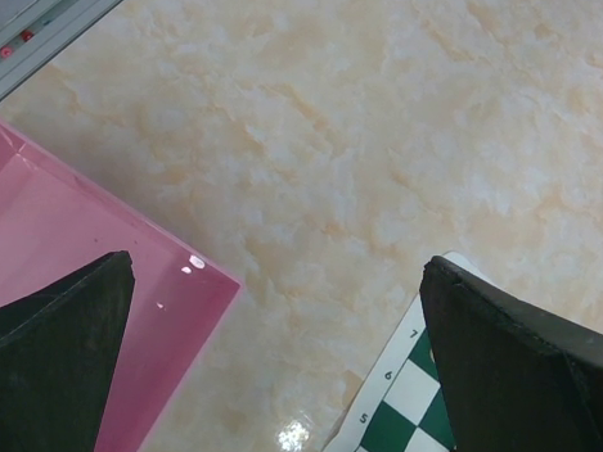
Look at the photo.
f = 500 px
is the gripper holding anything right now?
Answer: no, there's nothing visible between its open fingers.
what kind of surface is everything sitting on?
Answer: a cream and tan marble-patterned surface
The pink tray located at 7,243 — depth (centimetres)?
Answer: 30.4 centimeters.
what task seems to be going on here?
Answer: hard to tell, maybe moving pieces on or off a checkered board
